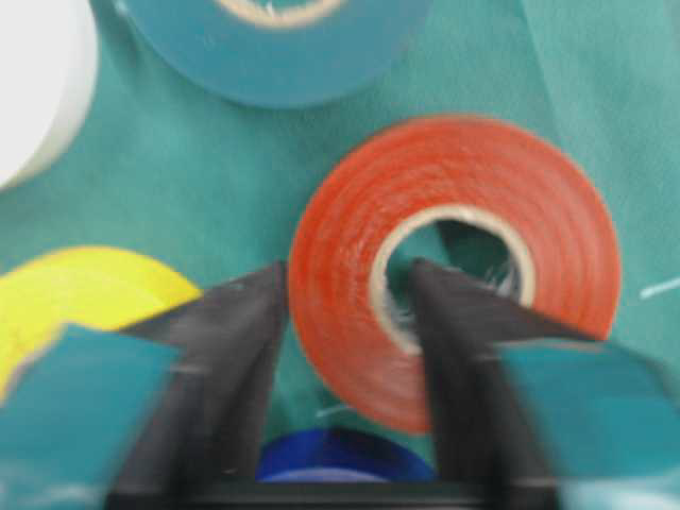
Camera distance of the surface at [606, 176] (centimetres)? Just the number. 16.4
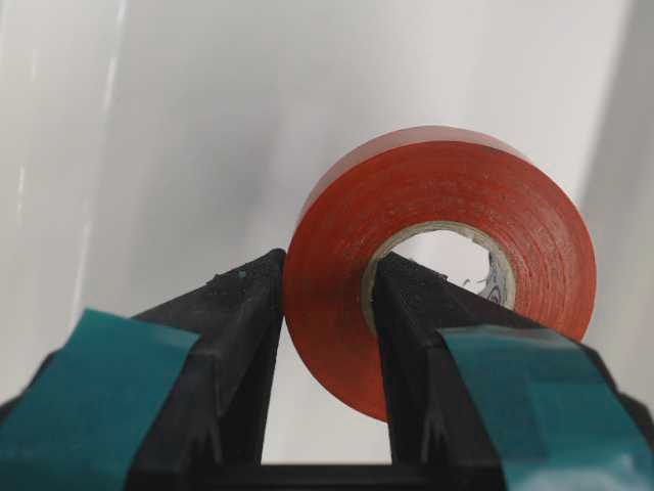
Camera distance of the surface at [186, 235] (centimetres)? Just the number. 21.9
